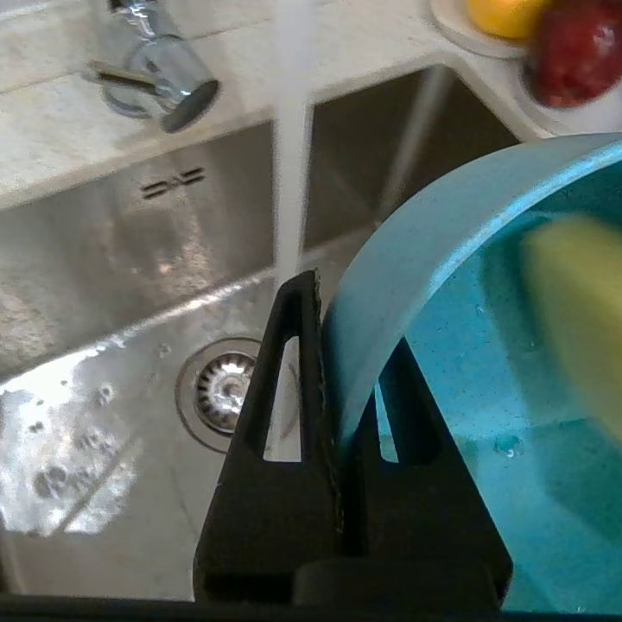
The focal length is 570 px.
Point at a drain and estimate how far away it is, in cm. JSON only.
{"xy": [212, 383], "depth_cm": 54.4}
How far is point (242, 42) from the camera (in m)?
0.47
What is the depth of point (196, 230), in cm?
48.4
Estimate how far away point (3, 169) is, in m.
0.39
